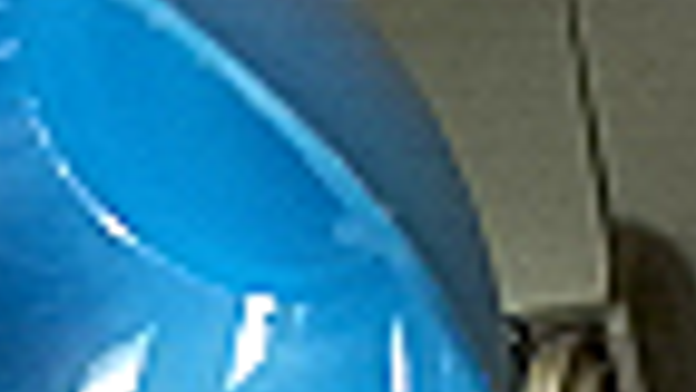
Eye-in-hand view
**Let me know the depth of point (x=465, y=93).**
53 cm.

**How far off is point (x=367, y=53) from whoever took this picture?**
12 cm.

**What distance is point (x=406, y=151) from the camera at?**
11 cm.

